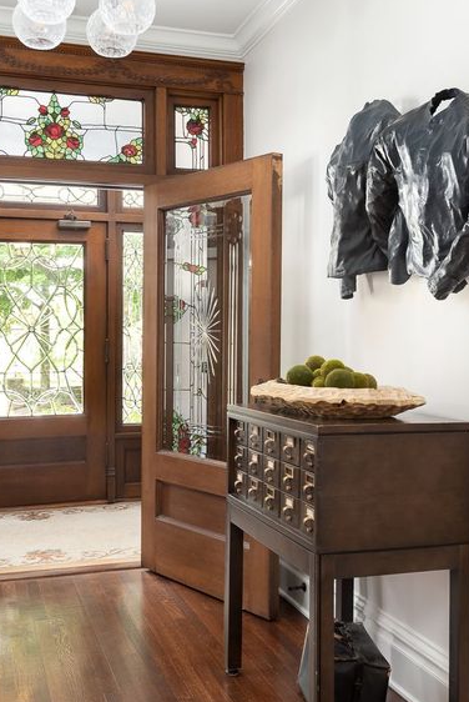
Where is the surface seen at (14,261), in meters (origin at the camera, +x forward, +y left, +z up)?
(5.75, 1.60, 0.65)

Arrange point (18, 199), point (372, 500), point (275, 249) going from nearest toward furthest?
point (372, 500)
point (275, 249)
point (18, 199)

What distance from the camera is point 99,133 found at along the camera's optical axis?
14.0 feet

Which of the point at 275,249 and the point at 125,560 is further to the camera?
the point at 125,560

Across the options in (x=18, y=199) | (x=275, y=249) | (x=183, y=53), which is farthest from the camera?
(x=18, y=199)

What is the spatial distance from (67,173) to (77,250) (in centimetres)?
177

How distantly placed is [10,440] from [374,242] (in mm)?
3762

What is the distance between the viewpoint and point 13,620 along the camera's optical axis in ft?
11.5

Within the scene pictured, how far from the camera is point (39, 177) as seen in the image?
4108mm

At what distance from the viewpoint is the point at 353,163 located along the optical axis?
9.32 feet

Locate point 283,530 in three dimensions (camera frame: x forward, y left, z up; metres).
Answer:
(2.52, -0.15, -0.55)

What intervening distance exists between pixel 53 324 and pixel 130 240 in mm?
848

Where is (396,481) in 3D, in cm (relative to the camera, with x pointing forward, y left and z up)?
(236, -47, -37)

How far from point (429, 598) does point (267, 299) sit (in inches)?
54.9

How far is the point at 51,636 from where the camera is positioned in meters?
3.32

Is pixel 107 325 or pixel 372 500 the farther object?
pixel 107 325

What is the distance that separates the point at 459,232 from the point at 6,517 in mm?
4255

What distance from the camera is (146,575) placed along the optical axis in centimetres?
416

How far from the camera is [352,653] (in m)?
2.59

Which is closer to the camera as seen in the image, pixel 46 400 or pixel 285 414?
pixel 285 414

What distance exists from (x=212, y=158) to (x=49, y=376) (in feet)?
7.47

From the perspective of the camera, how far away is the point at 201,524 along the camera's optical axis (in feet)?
12.8

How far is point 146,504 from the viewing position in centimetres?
420
